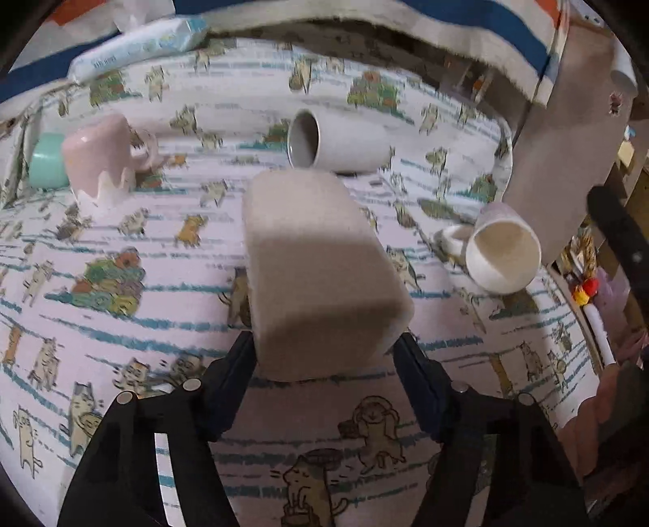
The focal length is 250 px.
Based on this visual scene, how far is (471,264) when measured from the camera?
0.220m

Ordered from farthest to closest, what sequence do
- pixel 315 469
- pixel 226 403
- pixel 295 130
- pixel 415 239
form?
pixel 295 130 → pixel 415 239 → pixel 315 469 → pixel 226 403

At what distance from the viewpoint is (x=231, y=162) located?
11.01 inches

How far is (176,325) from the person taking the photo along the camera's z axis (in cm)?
13.1

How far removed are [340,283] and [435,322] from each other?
0.119 metres

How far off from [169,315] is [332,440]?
0.394 ft

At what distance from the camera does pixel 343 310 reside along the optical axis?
8.0 centimetres

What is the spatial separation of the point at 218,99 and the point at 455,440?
0.369 m

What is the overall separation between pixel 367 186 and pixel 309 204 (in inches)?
8.23

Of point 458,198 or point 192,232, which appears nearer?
point 192,232

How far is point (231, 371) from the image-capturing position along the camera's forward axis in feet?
0.255

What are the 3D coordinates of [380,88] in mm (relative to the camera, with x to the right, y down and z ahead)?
(79, -249, 268)

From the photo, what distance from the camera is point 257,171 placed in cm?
27.7

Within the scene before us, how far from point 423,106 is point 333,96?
5.43 inches

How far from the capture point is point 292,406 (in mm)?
116

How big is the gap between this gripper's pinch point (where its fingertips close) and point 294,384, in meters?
0.031

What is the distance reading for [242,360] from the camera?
8.7 centimetres

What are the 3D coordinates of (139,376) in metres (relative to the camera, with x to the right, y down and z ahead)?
(-0.103, 0.059, 0.103)

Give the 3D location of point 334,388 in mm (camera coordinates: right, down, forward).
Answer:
(6, 65, 127)

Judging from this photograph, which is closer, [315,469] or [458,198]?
[315,469]

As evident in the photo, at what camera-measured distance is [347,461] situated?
0.324ft

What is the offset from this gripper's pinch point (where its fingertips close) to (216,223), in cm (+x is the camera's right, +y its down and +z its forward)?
(-9.2, -7.6, 7.0)

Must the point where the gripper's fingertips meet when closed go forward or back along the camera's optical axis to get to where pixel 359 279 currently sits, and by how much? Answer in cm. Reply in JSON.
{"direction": "back", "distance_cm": 4.2}

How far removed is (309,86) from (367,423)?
0.348 meters

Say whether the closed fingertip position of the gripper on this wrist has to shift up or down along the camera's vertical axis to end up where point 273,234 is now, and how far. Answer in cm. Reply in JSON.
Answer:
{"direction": "up", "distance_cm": 4.9}

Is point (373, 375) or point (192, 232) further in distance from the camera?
point (192, 232)

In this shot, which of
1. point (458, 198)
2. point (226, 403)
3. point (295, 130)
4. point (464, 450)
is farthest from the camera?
point (458, 198)
